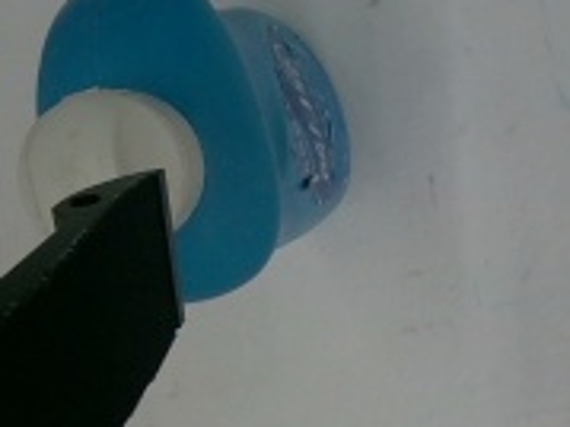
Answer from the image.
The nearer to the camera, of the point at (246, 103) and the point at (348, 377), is the point at (246, 103).
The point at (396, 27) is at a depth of 12.1 inches.
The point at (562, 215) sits 12.1 inches from the camera.
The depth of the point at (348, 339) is 13.2 inches.
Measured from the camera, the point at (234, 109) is 6.4 inches away.
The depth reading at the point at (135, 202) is 3.7 inches.
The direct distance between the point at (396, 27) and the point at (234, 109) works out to 6.7 inches.
